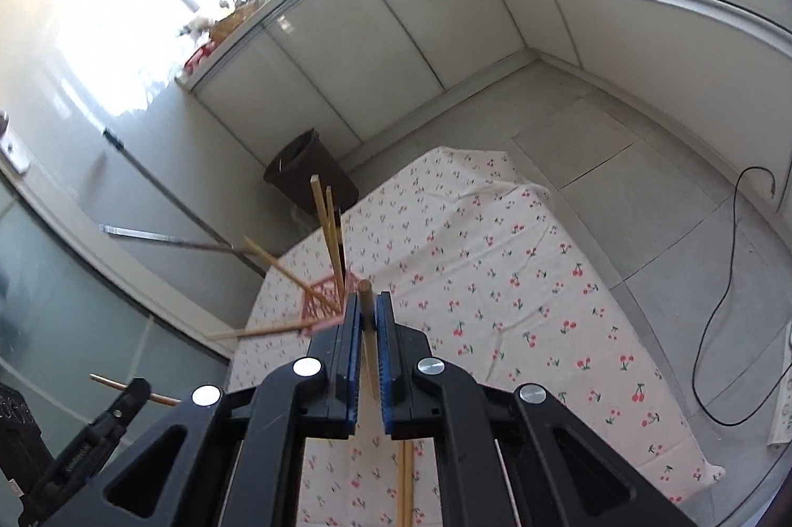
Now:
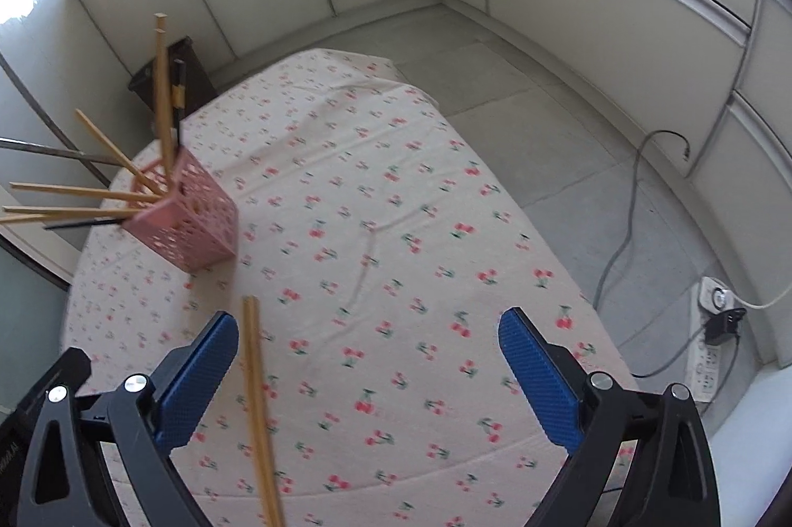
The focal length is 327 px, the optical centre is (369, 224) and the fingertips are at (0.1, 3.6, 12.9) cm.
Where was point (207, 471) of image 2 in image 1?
[356, 509]
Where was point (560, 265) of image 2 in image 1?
[642, 349]
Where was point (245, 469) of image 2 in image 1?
[388, 506]
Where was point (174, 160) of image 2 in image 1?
[343, 281]
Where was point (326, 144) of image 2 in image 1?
[461, 252]
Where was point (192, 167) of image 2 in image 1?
[355, 284]
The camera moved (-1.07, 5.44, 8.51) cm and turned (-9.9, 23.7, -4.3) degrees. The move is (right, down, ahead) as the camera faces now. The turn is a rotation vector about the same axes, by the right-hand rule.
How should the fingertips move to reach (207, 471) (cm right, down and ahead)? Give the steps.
In image 1: (356, 509)
Lens distortion: too large to triangulate
Depth ≈ 18.9 cm
Right of the camera ≈ -13.7 cm
Down from the camera ≈ 20.9 cm
Offset = (right, down, depth) - fingertips = (-13.7, 20.9, 18.9) - (0.1, 3.6, 12.9) = (-13.8, 17.3, 6.0) cm
Between the fingers? no
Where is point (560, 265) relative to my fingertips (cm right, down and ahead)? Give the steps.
In image 1: (642, 349)
Lens distortion: too large to triangulate
Depth ≈ 21.8 cm
Right of the camera ≈ 14.7 cm
Down from the camera ≈ 3.2 cm
Offset = (right, down, depth) - fingertips = (14.7, 3.2, 21.8) - (0.1, 3.6, 12.9) = (14.6, -0.4, 8.9) cm
Between the fingers? no
